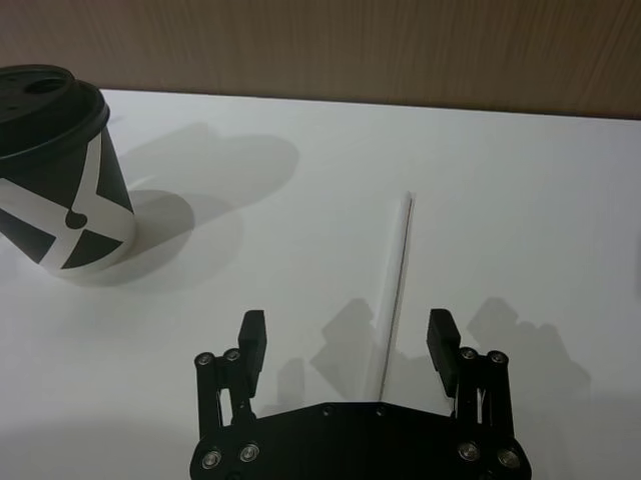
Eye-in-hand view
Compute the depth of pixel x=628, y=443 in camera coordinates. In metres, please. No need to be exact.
0.19 metres.
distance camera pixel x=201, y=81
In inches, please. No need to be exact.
It's about 16 inches away.
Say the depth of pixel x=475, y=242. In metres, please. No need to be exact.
Pixel x=475, y=242 sits about 0.26 metres away.
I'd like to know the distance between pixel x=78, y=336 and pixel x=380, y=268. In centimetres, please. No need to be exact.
Around 18 centimetres.
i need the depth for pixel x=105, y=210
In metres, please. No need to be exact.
Roughly 0.23 metres.
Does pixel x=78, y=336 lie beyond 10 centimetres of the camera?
Yes
